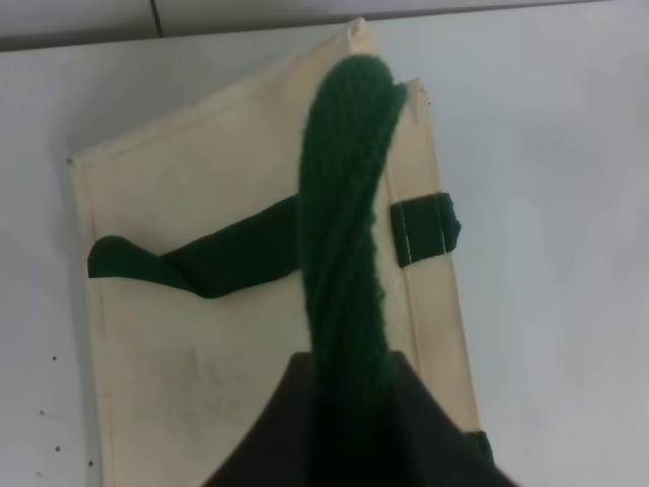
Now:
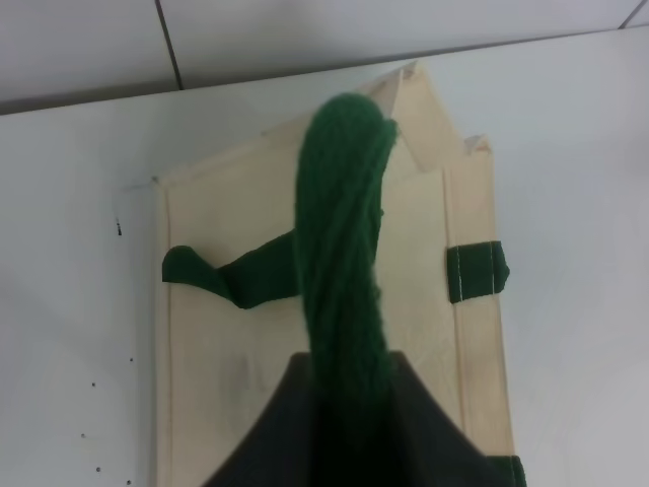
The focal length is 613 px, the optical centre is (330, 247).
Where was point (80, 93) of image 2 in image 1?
[46, 30]
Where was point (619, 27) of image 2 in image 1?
out of view
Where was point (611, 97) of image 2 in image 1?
[625, 67]
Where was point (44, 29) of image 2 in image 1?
out of view
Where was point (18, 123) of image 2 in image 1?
out of view
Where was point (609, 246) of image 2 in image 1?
[612, 226]
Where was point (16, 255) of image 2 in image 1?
out of view
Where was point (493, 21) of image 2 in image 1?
out of view
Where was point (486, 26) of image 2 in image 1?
out of view
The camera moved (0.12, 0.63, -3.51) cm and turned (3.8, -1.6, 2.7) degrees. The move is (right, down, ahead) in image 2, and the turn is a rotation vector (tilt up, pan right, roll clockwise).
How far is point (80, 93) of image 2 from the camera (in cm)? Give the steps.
Same point in image 1: (46, 30)
Lens distortion: small
Corrected for the turn = (46, 30) rotated by (-3.8, 1.6, -2.7) degrees = (63, 90)
Shift in x = 63 − 80 = -17 px
Pixels from centre = 63 − 330 = -267 px
Depth = (focal length × move right − pixels from centre × move ahead) ÷ shift = (613 × 0.12 − (-267) × (-3.51)) ÷ (-17) = (73.56 − 937.17) ÷ (-17) = -863.61 ÷ (-17) = 50.8 cm
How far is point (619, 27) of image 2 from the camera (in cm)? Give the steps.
Same point in image 1: out of view, so can't triangulate
Depth ≈ 55.7 cm
